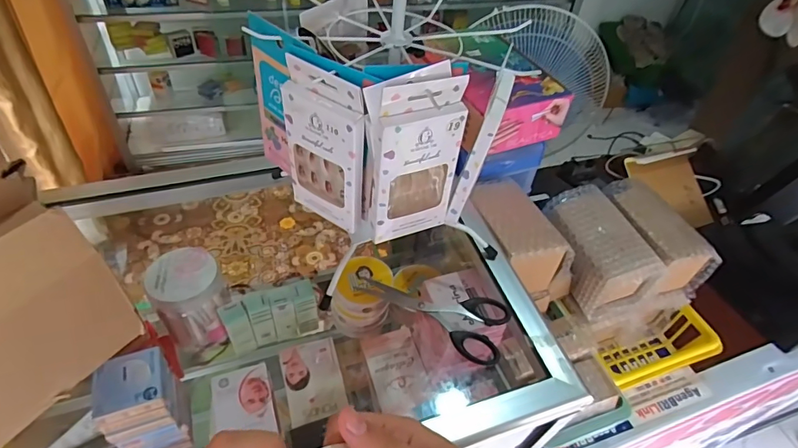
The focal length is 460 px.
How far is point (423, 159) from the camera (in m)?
0.352
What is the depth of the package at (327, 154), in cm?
36.9
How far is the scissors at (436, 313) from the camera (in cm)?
46.7
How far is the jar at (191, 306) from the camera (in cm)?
62.6
